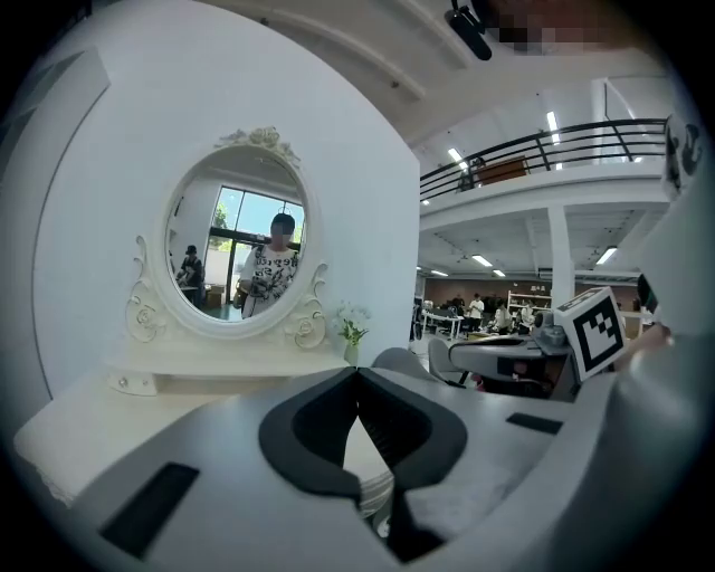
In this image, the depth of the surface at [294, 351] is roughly fifty-four centimetres.
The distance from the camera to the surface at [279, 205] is fifty-two centimetres.
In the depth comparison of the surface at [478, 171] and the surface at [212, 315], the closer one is the surface at [212, 315].
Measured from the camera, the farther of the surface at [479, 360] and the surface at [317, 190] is the surface at [317, 190].
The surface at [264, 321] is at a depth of forty-eight centimetres.
